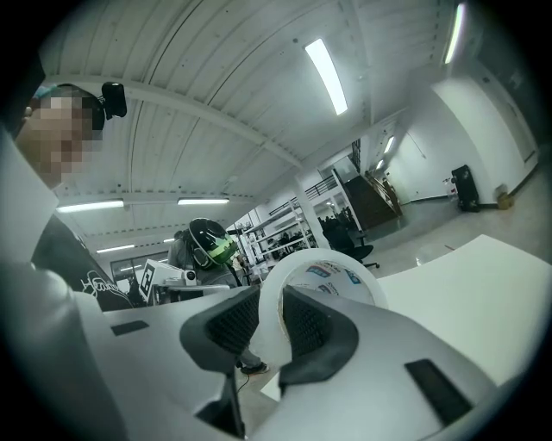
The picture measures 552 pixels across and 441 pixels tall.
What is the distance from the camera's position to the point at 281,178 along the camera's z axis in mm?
3205

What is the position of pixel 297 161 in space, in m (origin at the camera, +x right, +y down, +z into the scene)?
(0.471, -1.302, 2.663)

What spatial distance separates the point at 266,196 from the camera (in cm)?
356.2

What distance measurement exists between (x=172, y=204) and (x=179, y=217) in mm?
708

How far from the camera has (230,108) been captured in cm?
112.6

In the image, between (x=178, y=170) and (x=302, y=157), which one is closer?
(x=178, y=170)

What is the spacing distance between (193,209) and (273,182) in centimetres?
215.7

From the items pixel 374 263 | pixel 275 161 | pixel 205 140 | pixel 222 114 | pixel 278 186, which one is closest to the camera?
pixel 222 114

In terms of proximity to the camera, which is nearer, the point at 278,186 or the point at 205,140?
the point at 205,140

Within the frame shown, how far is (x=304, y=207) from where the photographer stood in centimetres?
305.9

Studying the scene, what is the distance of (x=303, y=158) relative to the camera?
9.050 feet

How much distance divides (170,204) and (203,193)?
29.63 inches

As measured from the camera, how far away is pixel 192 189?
221.5cm

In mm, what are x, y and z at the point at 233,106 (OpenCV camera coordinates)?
(-467, -1270, 1117)

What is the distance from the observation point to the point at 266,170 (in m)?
2.705

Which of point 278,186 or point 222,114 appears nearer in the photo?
point 222,114

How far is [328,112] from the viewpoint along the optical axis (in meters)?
1.616

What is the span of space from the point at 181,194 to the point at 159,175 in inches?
26.30

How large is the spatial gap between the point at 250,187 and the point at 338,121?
2392 millimetres

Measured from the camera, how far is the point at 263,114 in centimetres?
136.9

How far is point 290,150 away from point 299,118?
0.732m

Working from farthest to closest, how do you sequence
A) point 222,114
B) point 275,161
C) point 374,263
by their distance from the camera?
point 275,161 → point 374,263 → point 222,114

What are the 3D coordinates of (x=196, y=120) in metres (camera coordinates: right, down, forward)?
(-0.875, -1.115, 1.081)
